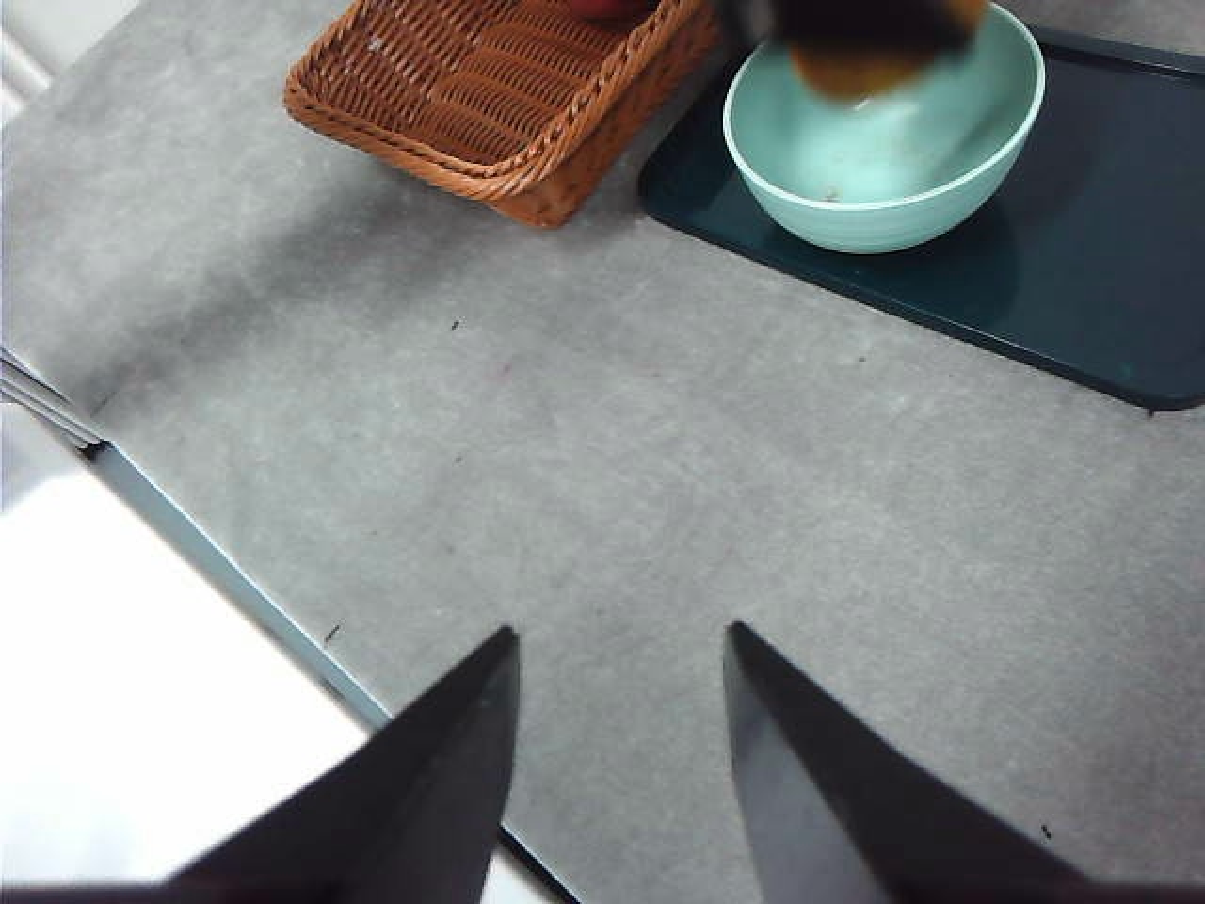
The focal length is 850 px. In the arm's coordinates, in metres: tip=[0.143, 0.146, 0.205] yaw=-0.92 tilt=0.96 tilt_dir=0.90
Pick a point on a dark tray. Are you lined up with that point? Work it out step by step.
Dark tray: at (1074, 277)
Spot straight below the gripper: (810, 831)
Gap right in the picture ≈ 0.124 m
Gap up in the picture ≈ 0.194 m
Picture right, in the arm's axes = (cos(yaw), sin(yaw)) = (cos(-0.92), sin(-0.92)) = (0.606, -0.796)
Picture up, in the arm's axes = (-sin(yaw), cos(yaw)) = (0.796, 0.606)
Move = gap right × picture right + gap up × picture up = 0.124 × (0.606, -0.796) + 0.194 × (0.796, 0.606) = (0.230, 0.019) m
New position = tip + move = (0.143, 0.146) + (0.230, 0.019) = (0.373, 0.165) m
Length of the move = √(0.230² + 0.019²) = 0.231 m
Lined up (within 0.02 m)? 0.231 ≥ 0.02, so no
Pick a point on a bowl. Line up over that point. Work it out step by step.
Bowl: at (876, 174)
Spot straight below the gripper: (810, 831)
Gap right in the picture ≈ 0.061 m
Gap up in the picture ≈ 0.268 m
Picture right, in the arm's axes = (cos(yaw), sin(yaw)) = (cos(-0.92), sin(-0.92)) = (0.606, -0.796)
Picture up, in the arm's axes = (-sin(yaw), cos(yaw)) = (0.796, 0.606)
Move = gap right × picture right + gap up × picture up = 0.061 × (0.606, -0.796) + 0.268 × (0.796, 0.606) = (0.250, 0.114) m
New position = tip + move = (0.143, 0.146) + (0.250, 0.114) = (0.393, 0.260) m
Length of the move = √(0.250² + 0.114²) = 0.275 m
Lined up before moving (within 0.02 m)? 0.275 ≥ 0.02, so no
